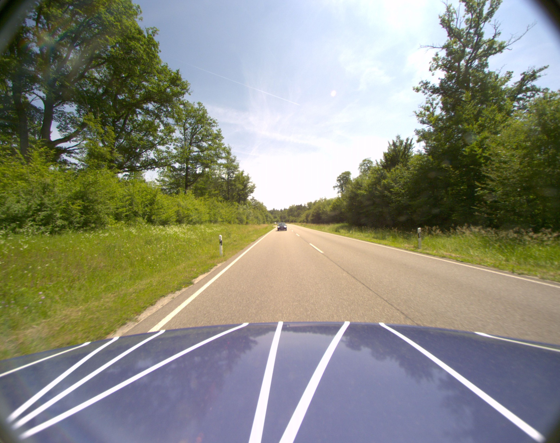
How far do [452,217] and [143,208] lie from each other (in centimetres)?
2306

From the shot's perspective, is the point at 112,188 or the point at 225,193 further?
the point at 225,193

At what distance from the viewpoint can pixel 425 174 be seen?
1941 centimetres

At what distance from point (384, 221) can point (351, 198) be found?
605 centimetres

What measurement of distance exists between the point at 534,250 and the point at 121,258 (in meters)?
14.1

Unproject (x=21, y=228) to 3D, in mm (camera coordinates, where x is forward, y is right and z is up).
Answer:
(7095, -9381, -190)

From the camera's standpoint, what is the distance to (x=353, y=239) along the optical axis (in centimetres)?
1659

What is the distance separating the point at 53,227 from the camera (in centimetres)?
823

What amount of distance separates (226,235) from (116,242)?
12663 mm

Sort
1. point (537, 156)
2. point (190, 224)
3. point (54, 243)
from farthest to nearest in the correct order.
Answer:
point (190, 224) → point (537, 156) → point (54, 243)

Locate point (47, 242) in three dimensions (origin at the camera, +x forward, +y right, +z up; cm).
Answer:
(663, -788, -63)

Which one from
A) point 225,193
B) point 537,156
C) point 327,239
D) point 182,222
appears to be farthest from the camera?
point 225,193

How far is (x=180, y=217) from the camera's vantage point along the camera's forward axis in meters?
18.2

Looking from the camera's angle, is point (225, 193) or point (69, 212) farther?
point (225, 193)

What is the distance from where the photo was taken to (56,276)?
5.77 meters

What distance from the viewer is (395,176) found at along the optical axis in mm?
21755

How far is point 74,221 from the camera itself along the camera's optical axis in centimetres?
881

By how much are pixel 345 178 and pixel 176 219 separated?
214 ft

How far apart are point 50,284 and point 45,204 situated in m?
4.28

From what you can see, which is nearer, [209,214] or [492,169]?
[492,169]

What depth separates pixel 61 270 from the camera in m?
6.14

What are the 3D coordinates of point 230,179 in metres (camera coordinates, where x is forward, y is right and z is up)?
(47.54, -12.25, 10.71)

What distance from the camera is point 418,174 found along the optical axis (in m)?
16.5
